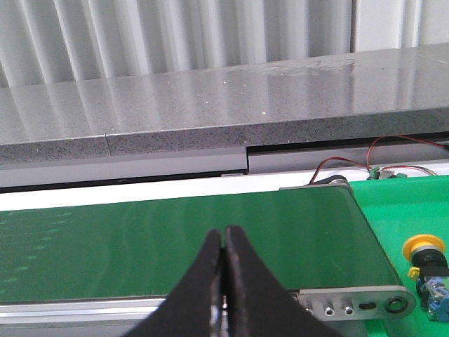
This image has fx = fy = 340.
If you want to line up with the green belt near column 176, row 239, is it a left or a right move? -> left
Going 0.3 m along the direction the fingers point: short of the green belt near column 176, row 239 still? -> no
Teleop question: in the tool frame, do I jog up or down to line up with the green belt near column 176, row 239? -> down
